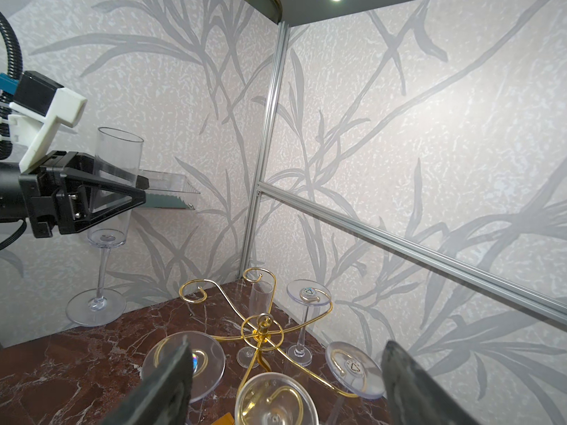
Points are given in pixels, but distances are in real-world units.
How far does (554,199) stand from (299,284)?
511mm

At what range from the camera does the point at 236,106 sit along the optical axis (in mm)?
854

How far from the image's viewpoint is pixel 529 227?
1.565 feet

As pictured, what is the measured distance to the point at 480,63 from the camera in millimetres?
519

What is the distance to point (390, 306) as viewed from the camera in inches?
26.33

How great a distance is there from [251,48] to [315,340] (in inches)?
37.34

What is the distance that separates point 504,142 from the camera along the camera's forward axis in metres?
0.498

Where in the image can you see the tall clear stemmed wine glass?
(117,147)

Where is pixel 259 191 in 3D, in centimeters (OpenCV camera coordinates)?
(-10.2, -8.1, 100.4)

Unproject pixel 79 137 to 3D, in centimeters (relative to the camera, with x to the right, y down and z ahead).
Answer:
(-49.9, -17.2, 58.9)

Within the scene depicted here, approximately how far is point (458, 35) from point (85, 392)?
1.090m

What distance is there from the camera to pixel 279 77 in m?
0.907

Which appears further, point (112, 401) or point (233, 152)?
point (233, 152)

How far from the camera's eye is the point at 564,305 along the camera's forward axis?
42.7cm

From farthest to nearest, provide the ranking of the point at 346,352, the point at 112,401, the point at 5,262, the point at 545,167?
the point at 5,262
the point at 112,401
the point at 545,167
the point at 346,352

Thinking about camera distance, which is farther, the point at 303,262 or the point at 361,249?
the point at 303,262

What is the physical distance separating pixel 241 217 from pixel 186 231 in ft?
0.779

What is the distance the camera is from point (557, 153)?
448mm
